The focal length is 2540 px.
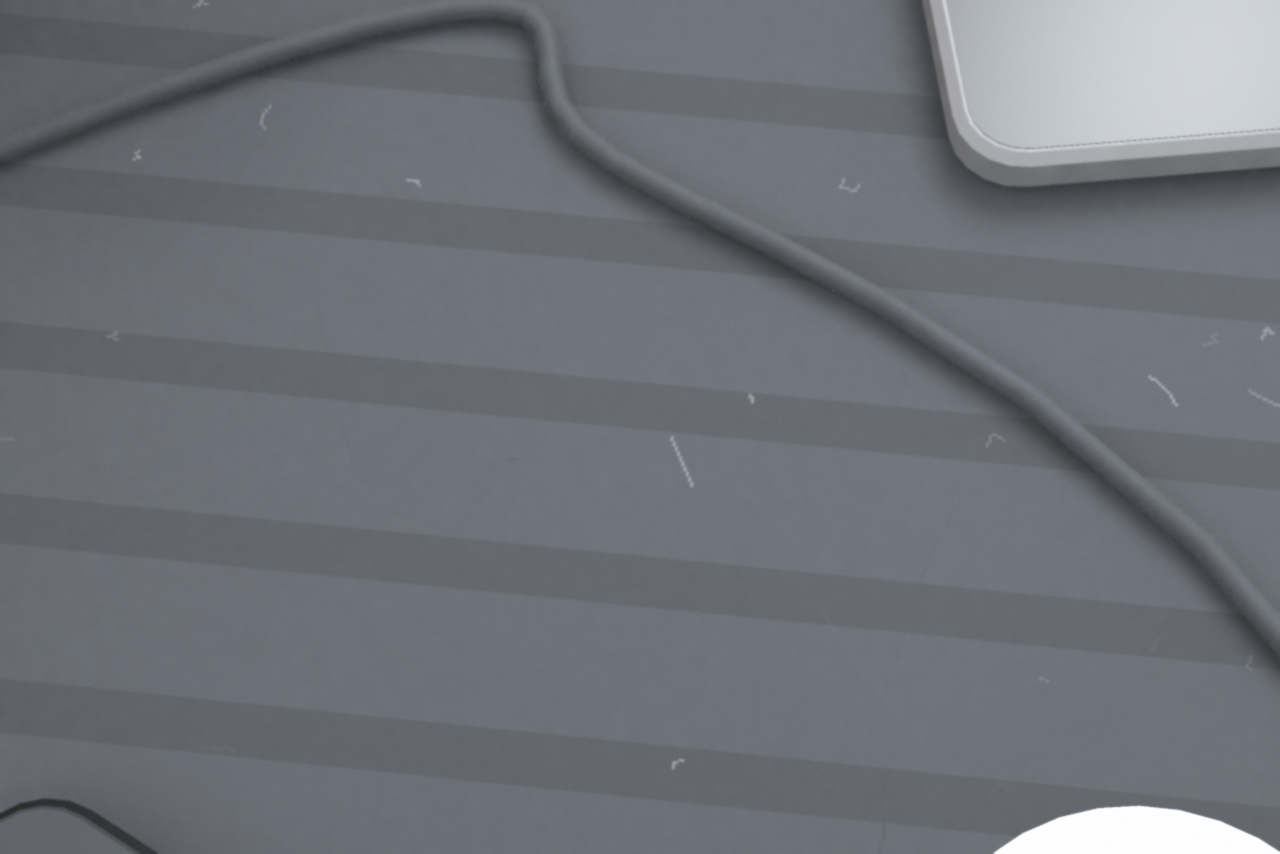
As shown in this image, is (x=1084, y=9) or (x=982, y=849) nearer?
(x=982, y=849)

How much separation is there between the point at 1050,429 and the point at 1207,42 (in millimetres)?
67

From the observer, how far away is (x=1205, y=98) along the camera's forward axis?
365 mm

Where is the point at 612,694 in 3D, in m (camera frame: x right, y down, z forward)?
(-0.004, 0.035, 0.328)

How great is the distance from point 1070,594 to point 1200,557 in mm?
18

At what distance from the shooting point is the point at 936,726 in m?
0.326

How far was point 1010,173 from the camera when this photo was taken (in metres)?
0.362

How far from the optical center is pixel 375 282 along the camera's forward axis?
35.8cm

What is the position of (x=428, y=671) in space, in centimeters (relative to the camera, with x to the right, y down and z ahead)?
(-2.7, 3.2, 32.9)

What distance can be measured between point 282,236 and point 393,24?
3.9 cm

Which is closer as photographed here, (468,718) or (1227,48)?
(468,718)

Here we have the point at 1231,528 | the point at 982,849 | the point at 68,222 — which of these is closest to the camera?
the point at 982,849

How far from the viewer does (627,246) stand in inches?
14.22

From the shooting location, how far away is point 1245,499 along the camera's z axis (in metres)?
0.343

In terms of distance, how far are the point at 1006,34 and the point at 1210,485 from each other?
74 millimetres

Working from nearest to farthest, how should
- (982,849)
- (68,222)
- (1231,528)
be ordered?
(982,849), (1231,528), (68,222)

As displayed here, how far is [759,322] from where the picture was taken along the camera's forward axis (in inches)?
13.99

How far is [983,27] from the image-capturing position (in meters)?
0.370

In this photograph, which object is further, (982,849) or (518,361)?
(518,361)

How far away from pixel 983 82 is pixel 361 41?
0.092 meters

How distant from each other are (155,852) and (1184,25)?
188 millimetres

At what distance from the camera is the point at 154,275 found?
1.175 feet

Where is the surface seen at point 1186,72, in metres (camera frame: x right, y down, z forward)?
(0.079, -0.051, 0.367)
